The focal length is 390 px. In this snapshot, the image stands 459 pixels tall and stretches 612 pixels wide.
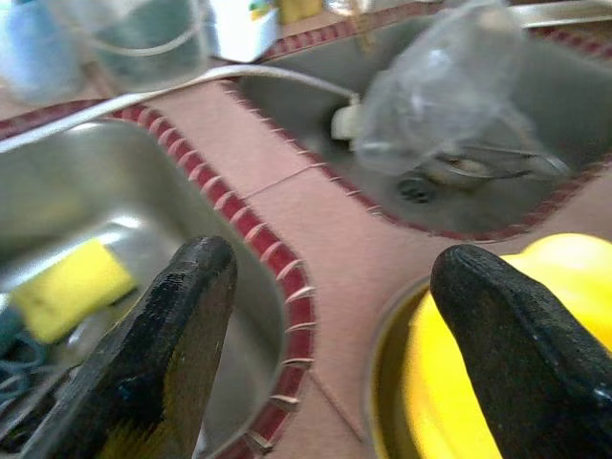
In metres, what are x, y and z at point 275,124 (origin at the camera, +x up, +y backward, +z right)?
(0.092, -0.336, -0.027)

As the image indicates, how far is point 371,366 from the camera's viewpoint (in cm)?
19.3

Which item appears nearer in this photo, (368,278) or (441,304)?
(441,304)

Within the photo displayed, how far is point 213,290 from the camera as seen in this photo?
82 mm

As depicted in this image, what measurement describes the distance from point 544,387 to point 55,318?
0.410 m

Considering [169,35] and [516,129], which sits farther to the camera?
[516,129]

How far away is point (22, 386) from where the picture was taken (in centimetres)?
33.2

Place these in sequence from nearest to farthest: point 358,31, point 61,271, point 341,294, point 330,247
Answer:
point 341,294 < point 330,247 < point 61,271 < point 358,31

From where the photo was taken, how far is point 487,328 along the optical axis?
79 millimetres

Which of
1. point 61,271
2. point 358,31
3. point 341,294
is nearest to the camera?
point 341,294

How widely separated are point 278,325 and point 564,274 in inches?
6.07

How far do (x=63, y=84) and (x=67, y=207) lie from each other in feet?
0.391

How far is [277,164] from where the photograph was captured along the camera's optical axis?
29.8cm

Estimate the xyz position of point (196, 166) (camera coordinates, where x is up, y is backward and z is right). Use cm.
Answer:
(4.9, -30.0, -8.6)

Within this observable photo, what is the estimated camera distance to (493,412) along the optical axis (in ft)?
0.251

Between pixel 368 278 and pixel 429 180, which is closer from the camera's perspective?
pixel 368 278

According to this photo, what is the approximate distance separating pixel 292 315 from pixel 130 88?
10.36 inches

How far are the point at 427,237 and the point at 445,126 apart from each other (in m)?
0.303

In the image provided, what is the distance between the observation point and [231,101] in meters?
0.357

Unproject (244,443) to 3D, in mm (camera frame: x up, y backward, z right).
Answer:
(-96, -172, -28)

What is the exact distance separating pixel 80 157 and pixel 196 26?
163 mm

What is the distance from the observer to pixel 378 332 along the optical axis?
0.675ft

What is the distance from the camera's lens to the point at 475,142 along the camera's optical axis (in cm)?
53.9
